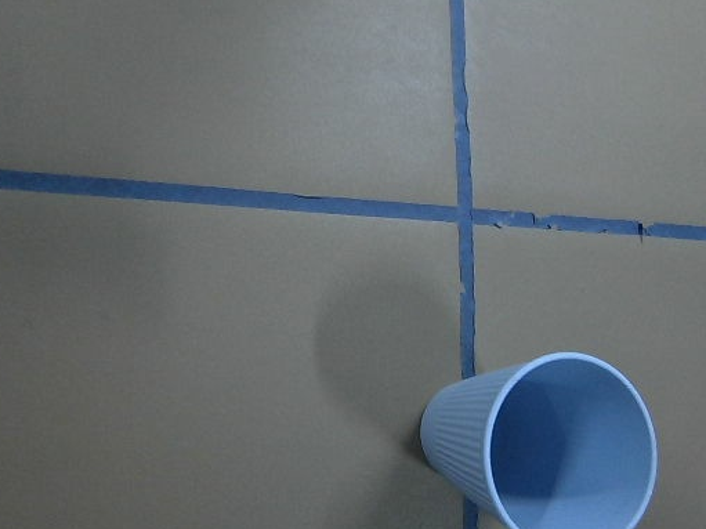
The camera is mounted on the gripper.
The extra depth of the spot at pixel x=663, y=93 over the spot at pixel x=322, y=256 is 8.0 centimetres.
The range from the camera to the spot at pixel x=463, y=279 is 38.1 centimetres.
Relative to the camera, the spot at pixel x=626, y=249 sits at a depth of 41.3 centimetres.
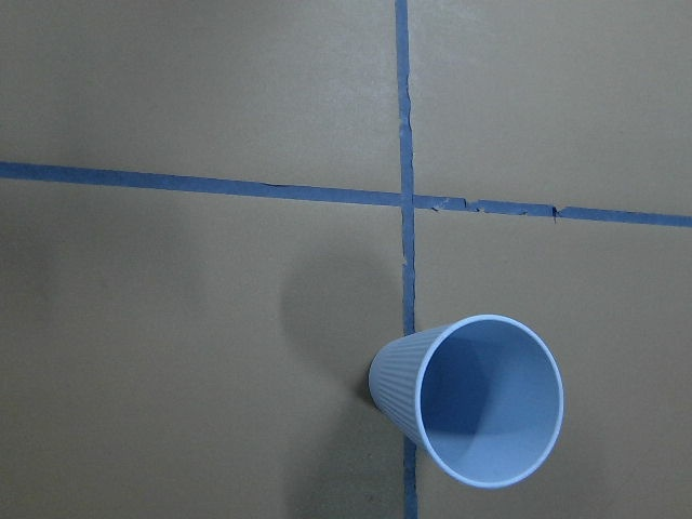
The range from the camera to the spot at pixel x=597, y=159 is 41.9 centimetres.
Relative to the camera, the spot at pixel x=659, y=85 sits at a depth of 44.9 centimetres.
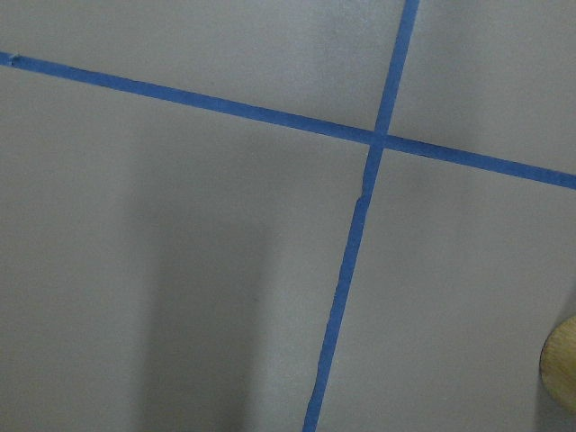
The range from the camera to the spot at pixel x=535, y=200 is 30.3 centimetres.
Relative to the camera, the spot at pixel x=72, y=103 sits at a depth of 31.6 centimetres.
